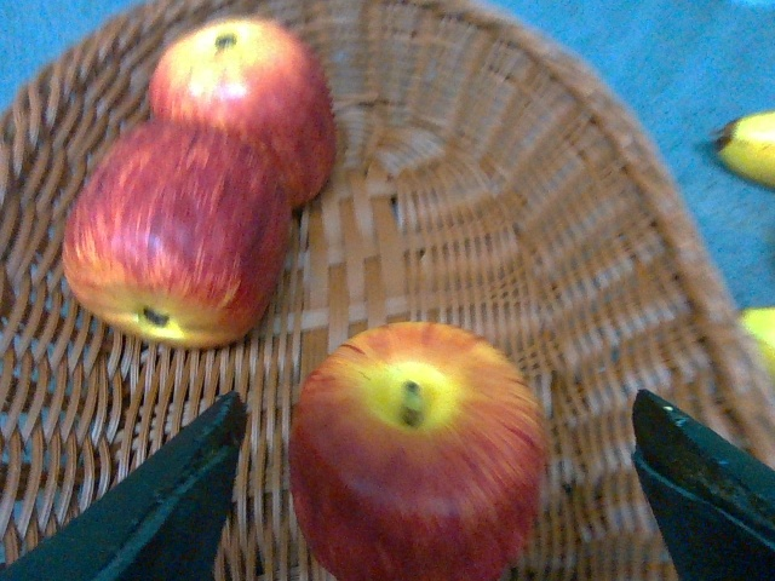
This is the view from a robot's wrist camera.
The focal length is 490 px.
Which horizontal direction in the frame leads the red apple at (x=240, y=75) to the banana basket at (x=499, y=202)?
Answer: right
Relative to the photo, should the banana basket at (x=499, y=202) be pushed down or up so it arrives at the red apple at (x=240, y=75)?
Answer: up
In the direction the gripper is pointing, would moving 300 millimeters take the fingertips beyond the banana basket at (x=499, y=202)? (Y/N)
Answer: Y
